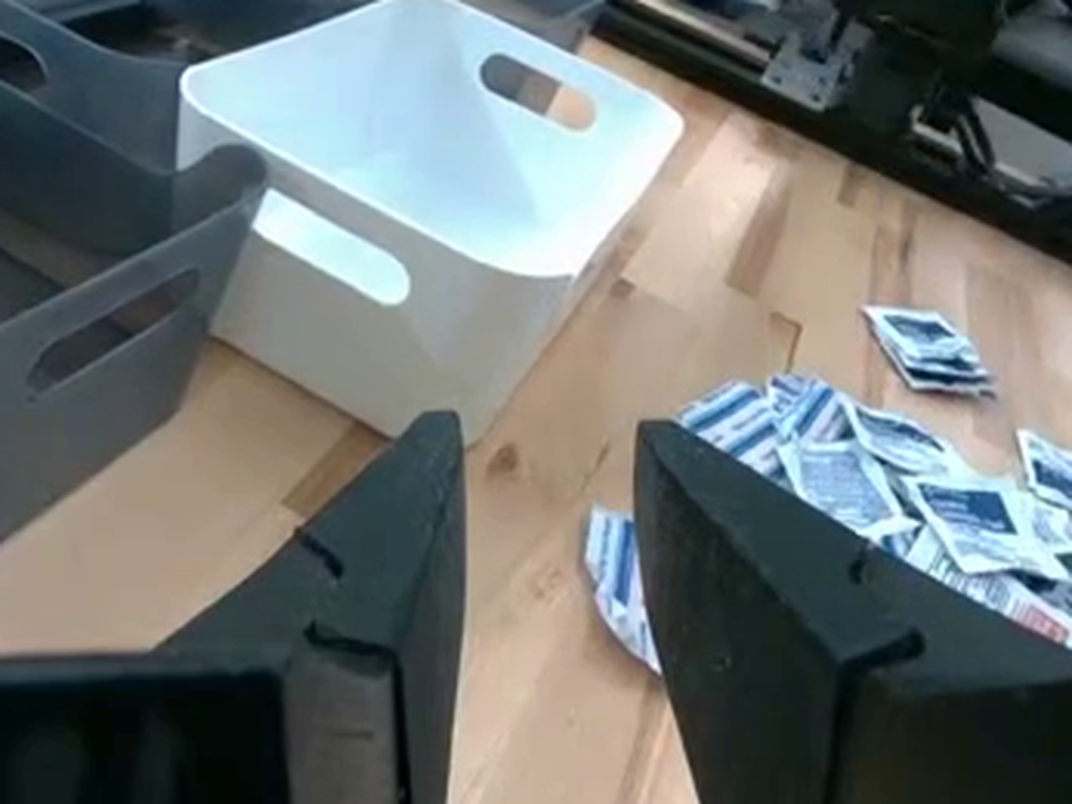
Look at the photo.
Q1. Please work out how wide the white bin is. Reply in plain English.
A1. The width across the white bin works out to 14.1 centimeters.

